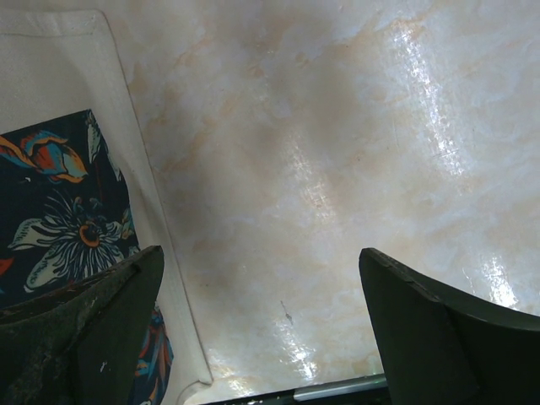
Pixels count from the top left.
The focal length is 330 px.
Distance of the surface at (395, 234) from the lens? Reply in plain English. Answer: It's about 233 mm away.
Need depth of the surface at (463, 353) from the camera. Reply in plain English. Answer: It's roughly 73 mm from the lens.
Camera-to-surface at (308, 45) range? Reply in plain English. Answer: I'd estimate 194 mm.
